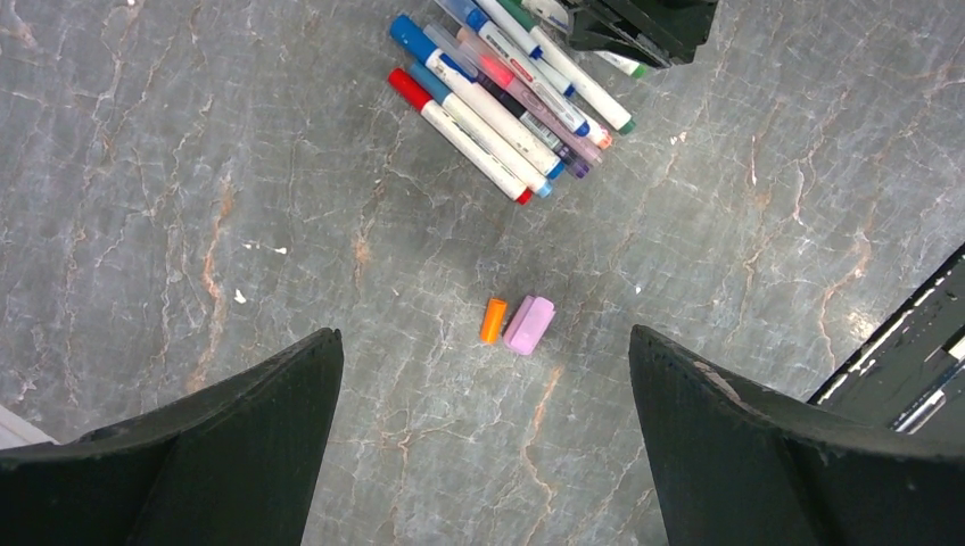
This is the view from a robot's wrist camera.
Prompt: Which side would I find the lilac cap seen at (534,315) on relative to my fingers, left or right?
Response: right

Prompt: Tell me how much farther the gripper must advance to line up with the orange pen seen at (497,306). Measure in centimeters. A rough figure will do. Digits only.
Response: 13

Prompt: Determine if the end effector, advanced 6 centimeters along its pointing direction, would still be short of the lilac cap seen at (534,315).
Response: yes

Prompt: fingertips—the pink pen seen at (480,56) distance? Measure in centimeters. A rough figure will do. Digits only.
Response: 22

